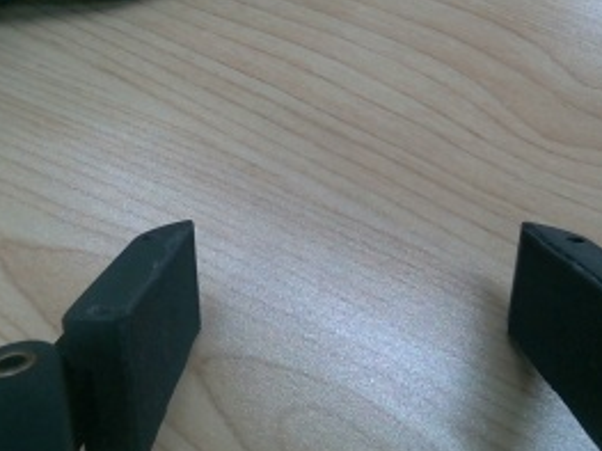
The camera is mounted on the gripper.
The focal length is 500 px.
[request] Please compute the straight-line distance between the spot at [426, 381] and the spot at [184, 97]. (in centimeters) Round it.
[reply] 10 cm
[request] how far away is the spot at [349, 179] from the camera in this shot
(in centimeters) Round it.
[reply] 12 cm
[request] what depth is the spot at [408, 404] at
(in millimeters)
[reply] 98 mm
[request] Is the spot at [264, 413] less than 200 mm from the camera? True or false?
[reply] true
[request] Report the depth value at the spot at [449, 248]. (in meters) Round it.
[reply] 0.11 m
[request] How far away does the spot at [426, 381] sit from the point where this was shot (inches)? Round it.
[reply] 4 in
